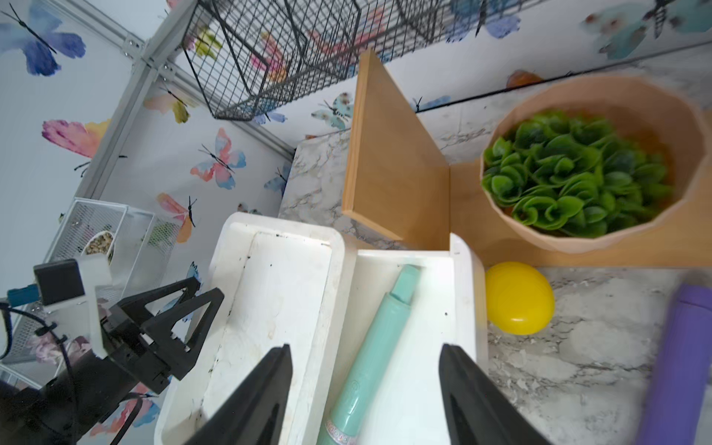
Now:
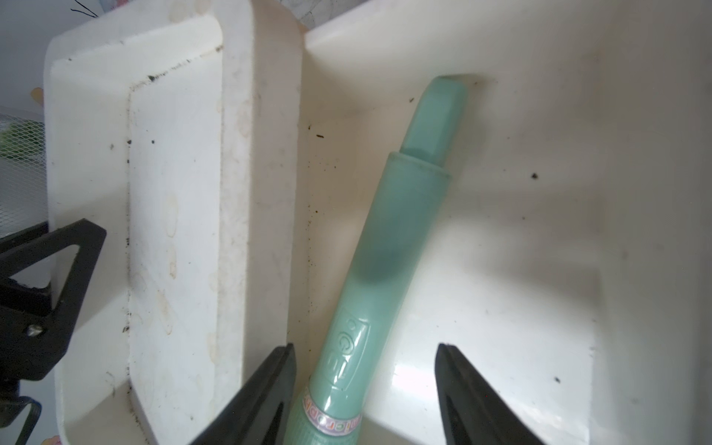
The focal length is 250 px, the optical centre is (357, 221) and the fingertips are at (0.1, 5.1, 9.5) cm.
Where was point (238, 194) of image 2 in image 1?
[329, 308]
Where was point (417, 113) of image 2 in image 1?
[399, 279]
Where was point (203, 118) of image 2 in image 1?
[309, 268]
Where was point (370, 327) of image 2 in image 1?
[368, 381]
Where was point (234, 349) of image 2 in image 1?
[315, 373]
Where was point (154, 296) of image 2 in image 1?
[249, 348]
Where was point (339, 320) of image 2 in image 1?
[353, 373]
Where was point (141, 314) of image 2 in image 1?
[230, 360]
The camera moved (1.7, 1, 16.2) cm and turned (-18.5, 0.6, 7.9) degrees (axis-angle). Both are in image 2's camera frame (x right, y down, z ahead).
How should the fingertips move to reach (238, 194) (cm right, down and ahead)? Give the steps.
Match in image 1: (329, 308)
Lens distortion: small
Corrected for the turn = (329, 308) rotated by (18.5, -0.6, -7.9) degrees = (334, 227)
Disparity in x = 334 - 238 = 96 px
Pixels from centre = 334 - 357 = -23 px
Depth = (focal length * move right - pixels from centre * move ahead) / disparity = (250 * 1.7 - (-23) * 16.2) / 96 = (425 - (-372.6)) / 96 = 797.6 / 96 = 8.3 cm
Right of the camera = (x - centre x) * depth / focal length = (238 - 357) * 8.3 / 250 = -4.0 cm
Down from the camera = (y - centre y) * depth / focal length = (194 - 221) * 8.3 / 250 = -0.9 cm
From the fingertips = (right, down, depth) - fingertips = (-4.0, -0.9, 8.3) - (0.1, 5.1, 9.5) = (-4.1, -6.0, -1.2) cm
Between the fingers? no
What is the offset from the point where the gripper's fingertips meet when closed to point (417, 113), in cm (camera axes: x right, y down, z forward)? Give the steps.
Match in image 1: (399, 279)
Lens distortion: small, but non-square pixels can throw off triangulation
Depth ~ 11.8 cm
Right of the camera ~ 2.8 cm
Down from the camera ~ -4.7 cm
From the fingertips = (right, down, depth) - fingertips = (2.8, -4.7, 11.8) - (0.1, 5.1, 9.5) = (2.7, -9.8, 2.3) cm
Between the fingers? no
